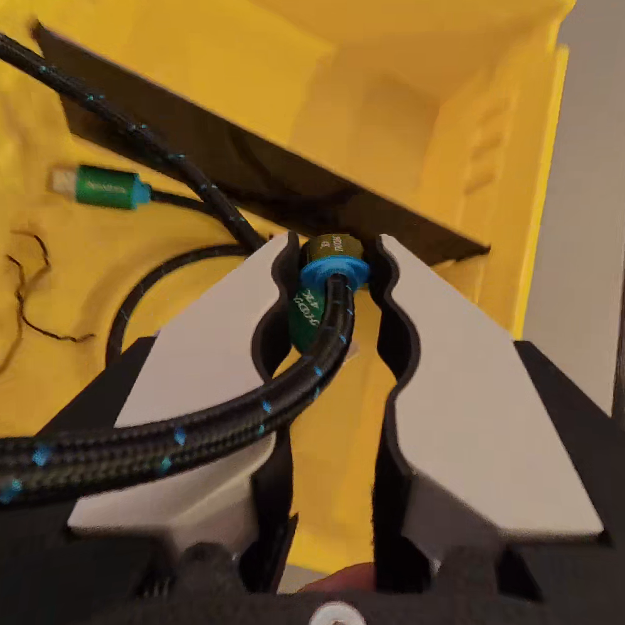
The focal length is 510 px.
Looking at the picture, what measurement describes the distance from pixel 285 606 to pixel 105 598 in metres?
0.021

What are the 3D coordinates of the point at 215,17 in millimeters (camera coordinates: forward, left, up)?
(291, 56, 174)

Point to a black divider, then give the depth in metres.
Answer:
(241,144), 0.209 metres

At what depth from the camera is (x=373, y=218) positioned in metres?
0.240

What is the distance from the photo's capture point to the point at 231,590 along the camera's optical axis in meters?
0.058

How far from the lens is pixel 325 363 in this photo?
0.091 meters

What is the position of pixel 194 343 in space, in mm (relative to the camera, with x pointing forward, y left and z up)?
(94, 21, -5)

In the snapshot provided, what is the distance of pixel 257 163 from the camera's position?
0.220 meters

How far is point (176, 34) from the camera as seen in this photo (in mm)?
281

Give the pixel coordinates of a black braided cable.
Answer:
[59,457]

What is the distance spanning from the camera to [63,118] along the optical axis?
0.767 feet

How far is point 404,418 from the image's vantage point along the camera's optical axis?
79 millimetres

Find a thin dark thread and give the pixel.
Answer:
(22, 319)

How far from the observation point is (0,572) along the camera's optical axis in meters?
0.061
